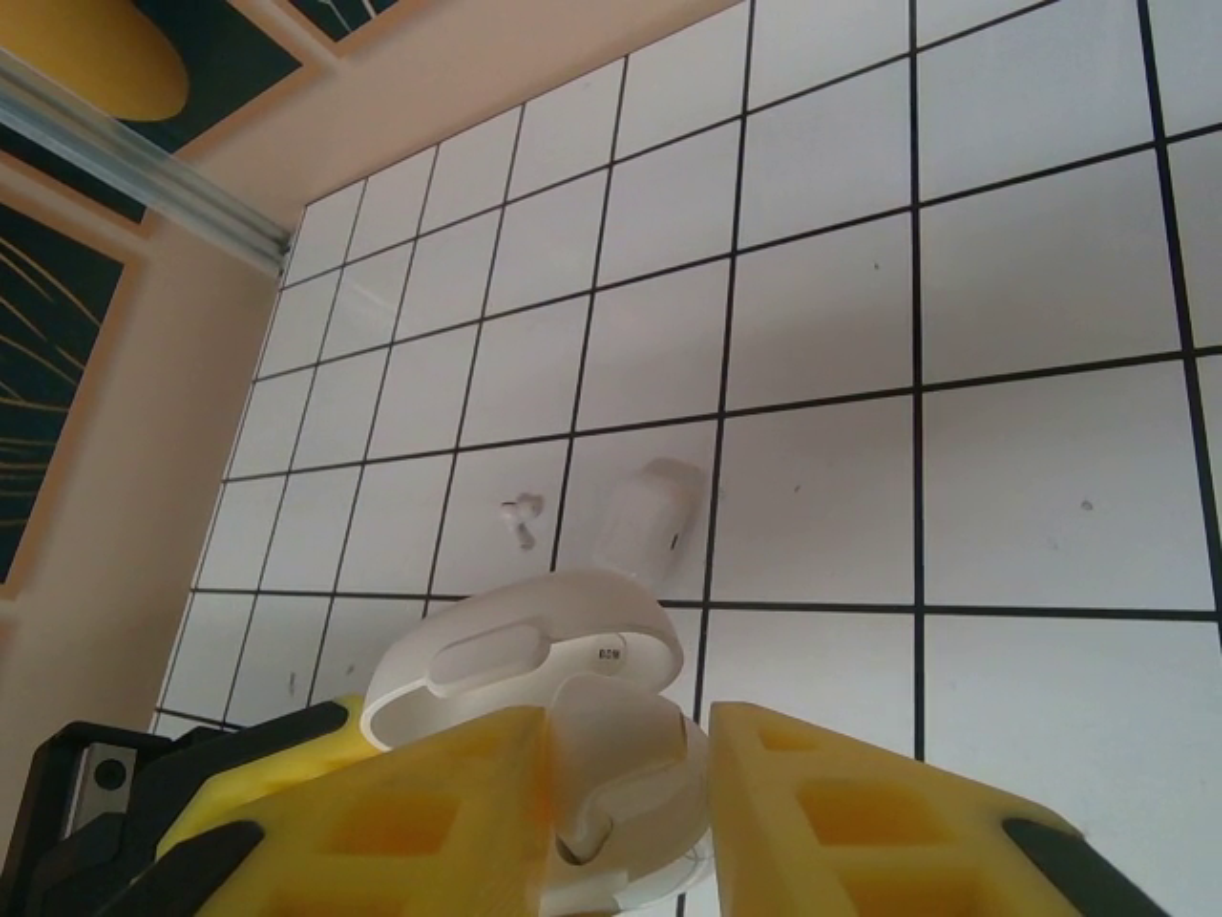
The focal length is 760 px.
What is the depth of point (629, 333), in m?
0.46
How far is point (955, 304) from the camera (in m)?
0.34
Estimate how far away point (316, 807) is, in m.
0.07
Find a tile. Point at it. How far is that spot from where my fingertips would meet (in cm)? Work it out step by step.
Where the fingertips would meet: pixel (627, 745), depth ≈ 9.3 cm
Tile: pixel (1062, 495), depth ≈ 29.5 cm
Forward = object depth - fingertip depth = 29.5 - 9.3 = 20.2 cm
Right of the fingertips ≈ 17.6 cm
Down from the fingertips ≈ -2.3 cm
Distance = √(forward² + right² + down²) = √(20.2² + 17.6² + (-2.3)²) = 26.9 cm
